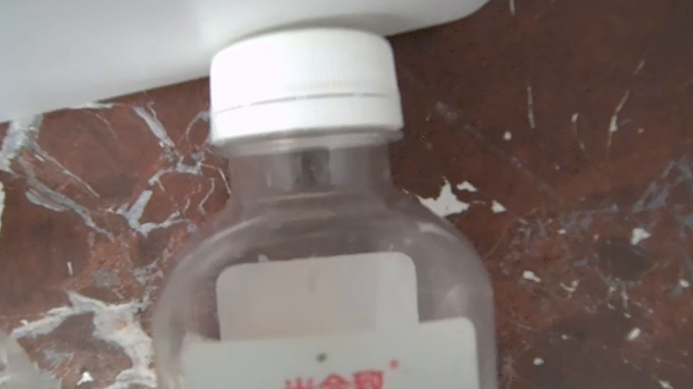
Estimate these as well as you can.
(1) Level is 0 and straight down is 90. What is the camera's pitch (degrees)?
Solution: 85
